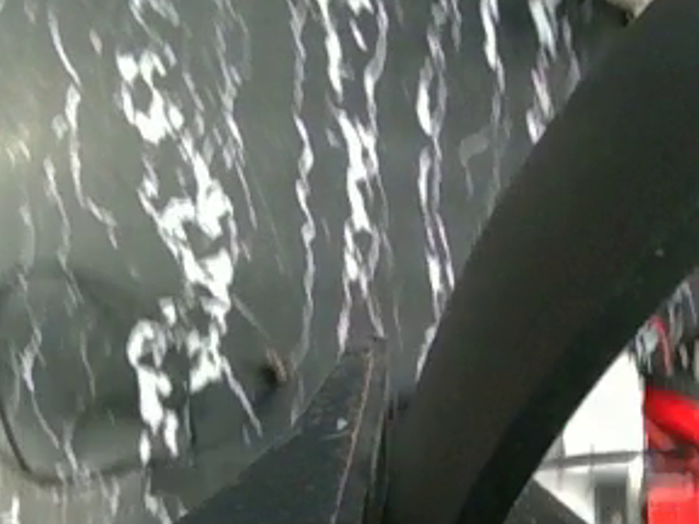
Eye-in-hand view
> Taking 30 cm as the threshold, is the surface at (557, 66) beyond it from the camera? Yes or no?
Yes.
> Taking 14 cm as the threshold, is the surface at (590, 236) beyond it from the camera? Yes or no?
No.
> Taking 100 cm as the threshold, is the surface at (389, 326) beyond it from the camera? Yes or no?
No.
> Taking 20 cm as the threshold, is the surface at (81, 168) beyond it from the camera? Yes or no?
Yes.
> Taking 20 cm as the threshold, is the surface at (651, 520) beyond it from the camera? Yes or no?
Yes.
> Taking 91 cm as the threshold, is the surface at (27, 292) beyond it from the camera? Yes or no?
No.
